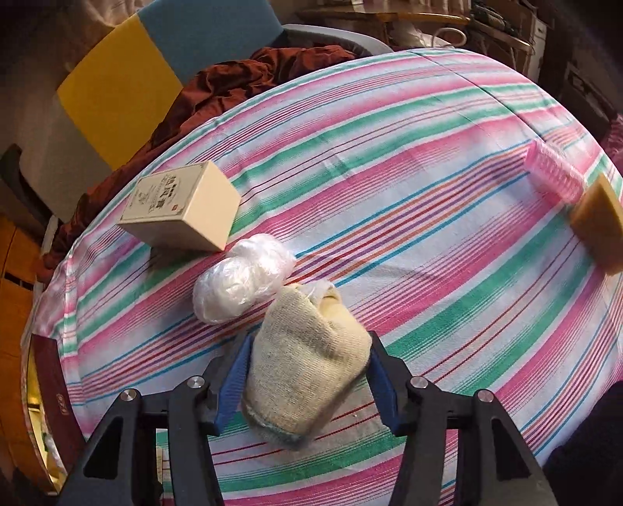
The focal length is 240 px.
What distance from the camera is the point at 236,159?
0.698 feet

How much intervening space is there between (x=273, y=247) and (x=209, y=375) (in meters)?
0.09

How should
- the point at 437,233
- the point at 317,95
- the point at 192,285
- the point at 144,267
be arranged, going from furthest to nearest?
the point at 317,95 > the point at 144,267 > the point at 192,285 > the point at 437,233

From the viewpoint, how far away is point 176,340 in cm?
15.9

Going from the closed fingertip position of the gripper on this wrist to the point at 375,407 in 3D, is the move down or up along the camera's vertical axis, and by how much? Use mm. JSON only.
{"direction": "down", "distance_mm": 38}

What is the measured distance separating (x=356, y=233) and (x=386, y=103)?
165 mm

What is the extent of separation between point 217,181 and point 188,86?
1.234ft

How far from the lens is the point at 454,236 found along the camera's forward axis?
13.5cm

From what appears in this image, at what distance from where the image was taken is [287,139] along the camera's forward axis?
0.672 feet

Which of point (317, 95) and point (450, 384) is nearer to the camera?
point (450, 384)

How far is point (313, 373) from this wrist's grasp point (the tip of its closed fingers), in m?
0.04

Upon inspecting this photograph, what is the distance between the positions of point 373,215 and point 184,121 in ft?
1.29

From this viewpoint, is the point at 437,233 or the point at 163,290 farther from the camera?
the point at 163,290

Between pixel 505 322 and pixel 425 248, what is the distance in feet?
0.24

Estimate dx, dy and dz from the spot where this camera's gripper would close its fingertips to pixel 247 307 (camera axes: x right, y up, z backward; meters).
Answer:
(-0.034, 0.016, -0.001)

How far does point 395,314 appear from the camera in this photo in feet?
0.43

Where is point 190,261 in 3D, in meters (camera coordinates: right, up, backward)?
(-0.096, 0.009, -0.183)

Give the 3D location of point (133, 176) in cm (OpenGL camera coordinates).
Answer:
(-26.6, 14.7, -27.5)

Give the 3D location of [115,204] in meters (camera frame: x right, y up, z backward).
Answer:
(-0.284, 0.099, -0.261)

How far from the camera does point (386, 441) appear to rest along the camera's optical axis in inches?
4.05

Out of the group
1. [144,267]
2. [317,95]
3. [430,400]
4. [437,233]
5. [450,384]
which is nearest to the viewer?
[430,400]

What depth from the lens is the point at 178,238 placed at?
0.536ft

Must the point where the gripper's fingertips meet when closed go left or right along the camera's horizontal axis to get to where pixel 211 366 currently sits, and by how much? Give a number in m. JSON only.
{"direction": "left", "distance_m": 0.039}

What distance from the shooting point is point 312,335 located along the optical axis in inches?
3.61

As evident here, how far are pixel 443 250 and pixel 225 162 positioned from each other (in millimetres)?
212

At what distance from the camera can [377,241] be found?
14.9 centimetres

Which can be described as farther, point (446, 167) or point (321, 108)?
point (321, 108)
